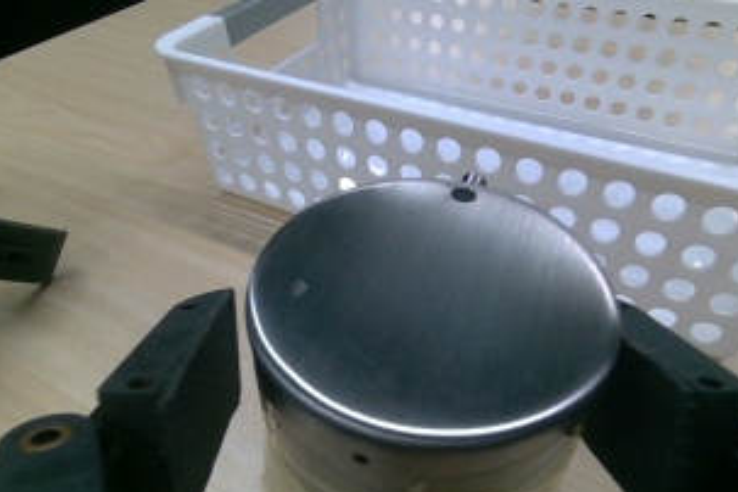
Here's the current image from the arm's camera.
Question: open gripper how much for the round brushed-metal lid seen at column 434, row 310?
Answer: 4.3 cm

Question: What's the distance to the white plastic basket seen at column 624, row 105 from the camera position?
Answer: 29.0 cm

Question: The round brushed-metal lid seen at column 434, row 310 is how far from the camera?
Answer: 6.2 cm

Question: Now find how far the white plastic basket seen at column 624, row 105 is from the round brushed-metal lid seen at column 434, row 310.
Answer: 28.9 cm

